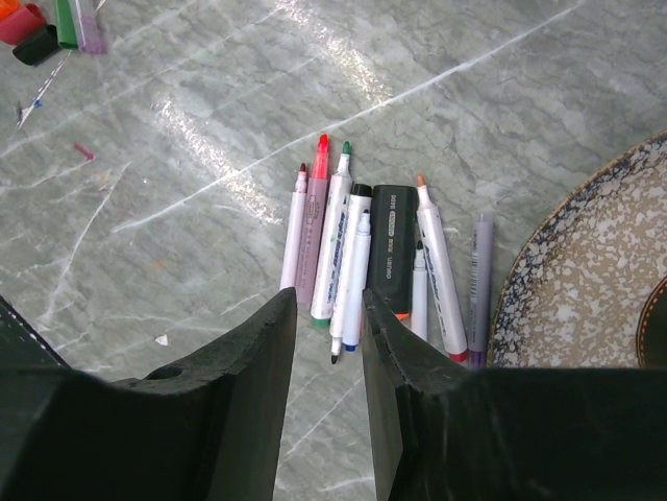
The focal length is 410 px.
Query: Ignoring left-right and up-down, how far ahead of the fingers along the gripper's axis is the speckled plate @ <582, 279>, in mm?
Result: 49 mm from the fingertips.
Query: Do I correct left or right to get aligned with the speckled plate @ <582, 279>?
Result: The speckled plate @ <582, 279>? right.
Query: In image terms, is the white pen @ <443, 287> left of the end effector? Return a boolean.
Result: False
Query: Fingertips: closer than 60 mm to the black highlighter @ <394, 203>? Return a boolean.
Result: False
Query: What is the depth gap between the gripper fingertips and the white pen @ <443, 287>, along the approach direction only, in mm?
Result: 52 mm ahead.
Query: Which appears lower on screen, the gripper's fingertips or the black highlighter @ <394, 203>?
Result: The gripper's fingertips are lower in the photo.
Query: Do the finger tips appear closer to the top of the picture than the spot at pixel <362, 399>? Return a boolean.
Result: True.
